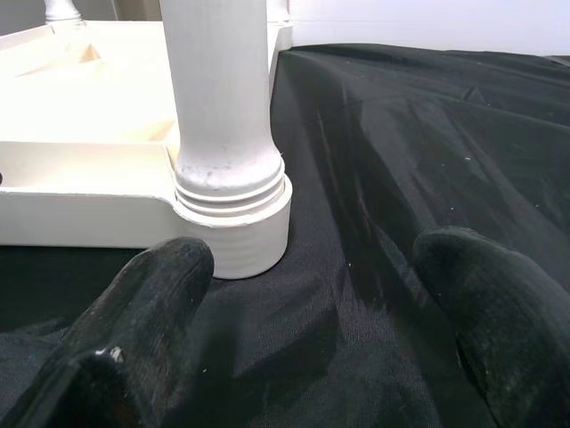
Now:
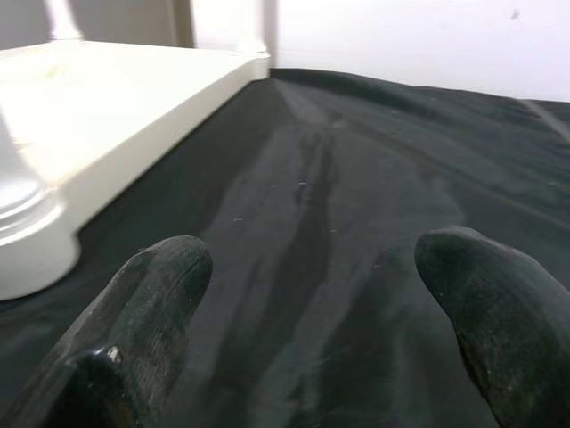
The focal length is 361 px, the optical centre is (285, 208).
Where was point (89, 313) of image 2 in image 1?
on the gripper
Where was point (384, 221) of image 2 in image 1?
[536, 183]
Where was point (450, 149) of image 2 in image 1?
[529, 108]
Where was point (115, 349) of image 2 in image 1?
on the gripper
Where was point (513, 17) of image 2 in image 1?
out of view
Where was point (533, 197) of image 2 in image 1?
out of view
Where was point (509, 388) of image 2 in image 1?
on the gripper
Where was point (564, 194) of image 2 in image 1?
out of view
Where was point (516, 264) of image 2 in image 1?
on the gripper
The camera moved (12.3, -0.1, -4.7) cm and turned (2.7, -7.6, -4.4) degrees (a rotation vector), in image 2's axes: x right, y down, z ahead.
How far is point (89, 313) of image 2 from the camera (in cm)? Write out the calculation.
Same point in image 1: it moves with the camera, so can't triangulate
Estimated depth ≈ 6.4 cm
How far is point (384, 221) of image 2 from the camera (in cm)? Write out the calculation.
Same point in image 1: (536, 183)
Lens distortion: small
Corrected for the turn = (536, 183) rotated by (-2.7, 7.6, 4.4) degrees = (615, 222)
Disparity in x = 615 − 384 = 231 px
Pixels from centre = 615 − 285 = 330 px
Depth = (focal length × move right − pixels from centre × move ahead) / disparity = (361 × 12.3 − 330 × (-4.7)) / 231 = (4440.3 − (-1551)) / 231 = 5991.3 / 231 = 25.9 cm
